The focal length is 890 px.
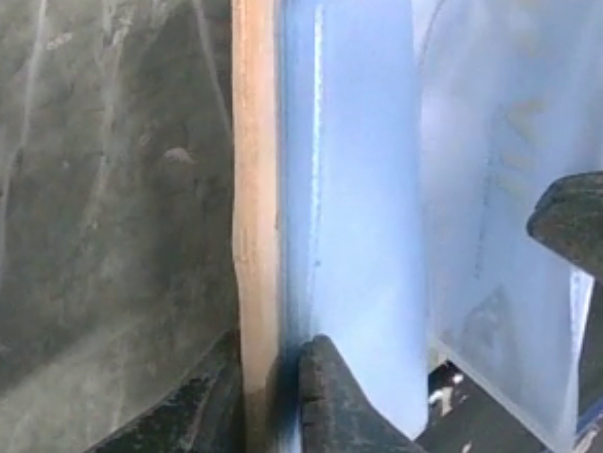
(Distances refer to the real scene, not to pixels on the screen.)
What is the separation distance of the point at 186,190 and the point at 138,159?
12 millimetres

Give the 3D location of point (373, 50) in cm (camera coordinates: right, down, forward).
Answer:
(1.2, -2.9, 14.8)

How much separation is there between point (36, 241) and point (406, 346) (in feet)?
0.241

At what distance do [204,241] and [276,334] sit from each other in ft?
0.143

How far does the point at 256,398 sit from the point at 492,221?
0.213 feet

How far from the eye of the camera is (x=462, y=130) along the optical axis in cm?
17.6

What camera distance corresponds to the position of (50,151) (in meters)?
0.144

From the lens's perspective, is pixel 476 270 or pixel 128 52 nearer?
pixel 128 52

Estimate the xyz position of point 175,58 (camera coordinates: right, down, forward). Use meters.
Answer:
(-0.022, -0.029, 0.155)

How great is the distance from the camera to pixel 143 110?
6.07 inches

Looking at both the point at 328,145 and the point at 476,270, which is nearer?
the point at 328,145

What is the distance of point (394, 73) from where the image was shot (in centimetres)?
15.3

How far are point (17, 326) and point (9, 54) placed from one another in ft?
0.149

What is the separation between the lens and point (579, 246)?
0.147 metres

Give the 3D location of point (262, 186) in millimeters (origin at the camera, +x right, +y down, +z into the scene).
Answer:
(-6, -6, 130)

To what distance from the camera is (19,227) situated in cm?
14.5

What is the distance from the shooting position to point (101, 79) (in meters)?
0.147

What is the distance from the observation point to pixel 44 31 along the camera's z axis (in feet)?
0.452

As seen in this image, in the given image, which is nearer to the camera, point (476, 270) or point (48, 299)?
point (48, 299)

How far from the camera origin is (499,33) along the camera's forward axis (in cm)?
16.5

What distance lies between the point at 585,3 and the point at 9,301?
0.353 ft
